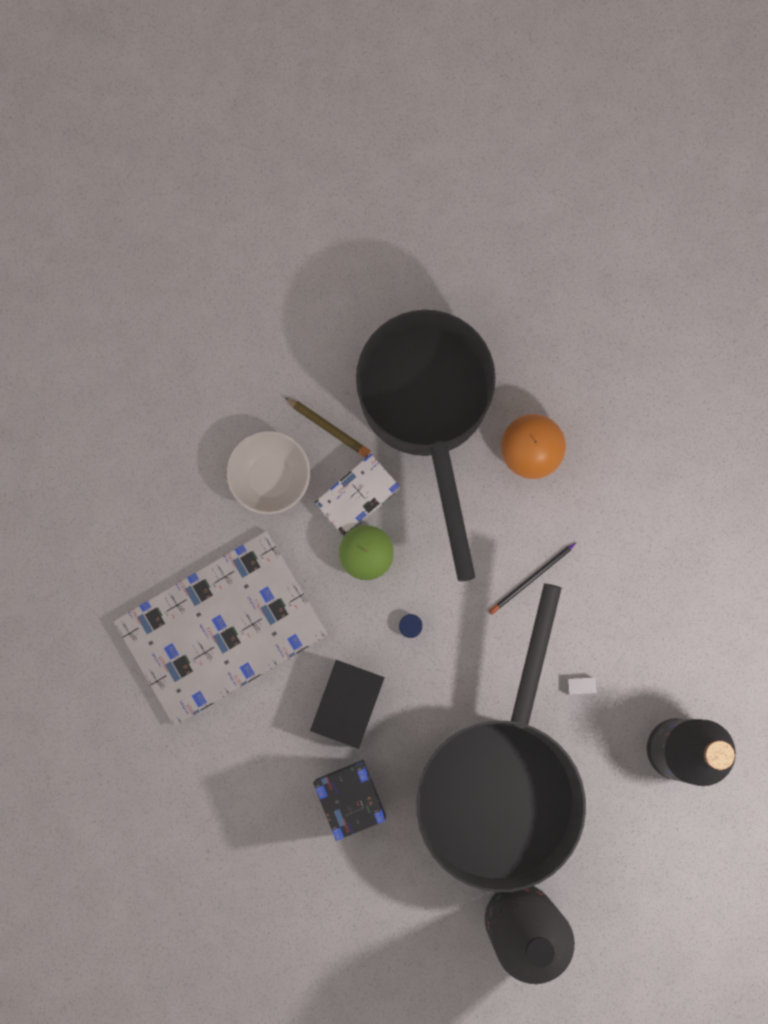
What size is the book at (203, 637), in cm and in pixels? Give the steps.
Physical size ≈ 21.9 cm
Opposite edges: (144, 673), (296, 583)
Size in the image = √((296 − 144)² + (673 − 583)²) = 177 px
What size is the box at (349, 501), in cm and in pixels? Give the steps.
Physical size ≈ 9.2 cm
Opposite edges: (329, 519), (385, 471)
Size in the image = √((385 − 329)² + (519 − 471)²) = 74 px
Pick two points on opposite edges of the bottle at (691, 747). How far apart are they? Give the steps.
Physical size ≈ 7.2 cm
Opposite edges: (689, 783), (693, 719)
Size in the image = √((693 − 689)² + (783 − 719)²) = 64 px
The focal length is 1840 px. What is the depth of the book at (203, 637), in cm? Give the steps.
Distance from the camera = focal length × physical size / size in the image = 1840 × 21.9 / 177 = 227.7 cm
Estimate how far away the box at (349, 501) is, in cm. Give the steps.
Distance from the camera = focal length × physical size / size in the image = 1840 × 9.2 / 74 = 228.8 cm
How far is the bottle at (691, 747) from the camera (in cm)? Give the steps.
Distance from the camera = focal length × physical size / size in the image = 1840 × 7.2 / 64 = 207.0 cm
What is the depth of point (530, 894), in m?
2.13
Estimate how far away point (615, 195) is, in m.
2.35
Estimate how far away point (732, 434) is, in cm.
232.2
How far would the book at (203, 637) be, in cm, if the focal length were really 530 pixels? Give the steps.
Distance from the camera = focal length × physical size / size in the image = 530 × 21.9 / 177 = 65.6 cm
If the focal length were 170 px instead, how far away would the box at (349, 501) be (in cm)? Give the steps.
Distance from the camera = focal length × physical size / size in the image = 170 × 9.2 / 74 = 21.1 cm
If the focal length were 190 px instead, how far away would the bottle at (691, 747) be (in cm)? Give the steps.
Distance from the camera = focal length × physical size / size in the image = 190 × 7.2 / 64 = 21.4 cm
